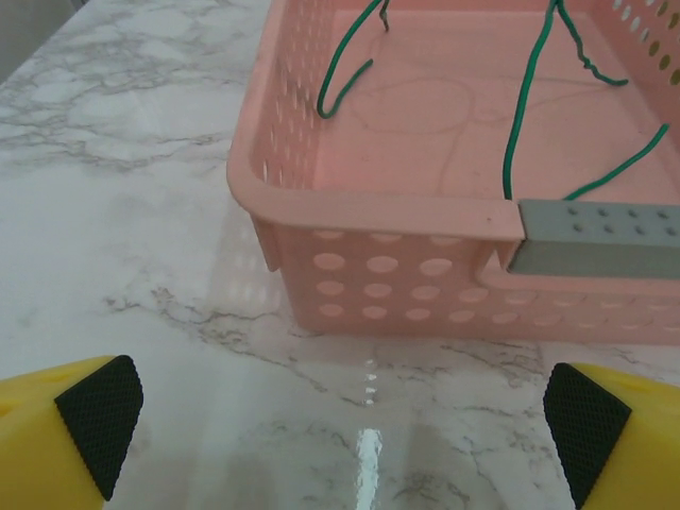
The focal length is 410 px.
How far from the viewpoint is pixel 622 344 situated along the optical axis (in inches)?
6.15

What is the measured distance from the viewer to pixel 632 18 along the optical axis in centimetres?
25.6

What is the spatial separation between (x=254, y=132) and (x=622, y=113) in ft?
0.760

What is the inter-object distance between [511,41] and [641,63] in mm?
79

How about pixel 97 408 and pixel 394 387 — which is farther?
pixel 394 387

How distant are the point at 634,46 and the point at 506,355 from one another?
22.6cm

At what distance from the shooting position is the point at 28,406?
0.229 feet

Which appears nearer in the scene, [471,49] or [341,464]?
[341,464]

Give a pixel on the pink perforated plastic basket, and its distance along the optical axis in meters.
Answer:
(372, 282), 0.117 meters

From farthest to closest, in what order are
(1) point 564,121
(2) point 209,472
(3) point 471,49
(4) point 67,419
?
1. (3) point 471,49
2. (1) point 564,121
3. (2) point 209,472
4. (4) point 67,419

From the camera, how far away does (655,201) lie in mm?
196

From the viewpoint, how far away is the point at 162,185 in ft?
0.693

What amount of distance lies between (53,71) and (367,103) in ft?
0.705

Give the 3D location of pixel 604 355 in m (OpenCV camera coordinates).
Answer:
(0.100, 0.038, 0.155)

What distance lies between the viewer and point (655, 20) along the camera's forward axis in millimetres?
239

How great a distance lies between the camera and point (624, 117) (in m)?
0.232

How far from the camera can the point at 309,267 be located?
11.3cm

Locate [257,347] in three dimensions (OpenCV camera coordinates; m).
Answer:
(-0.031, 0.036, 0.159)
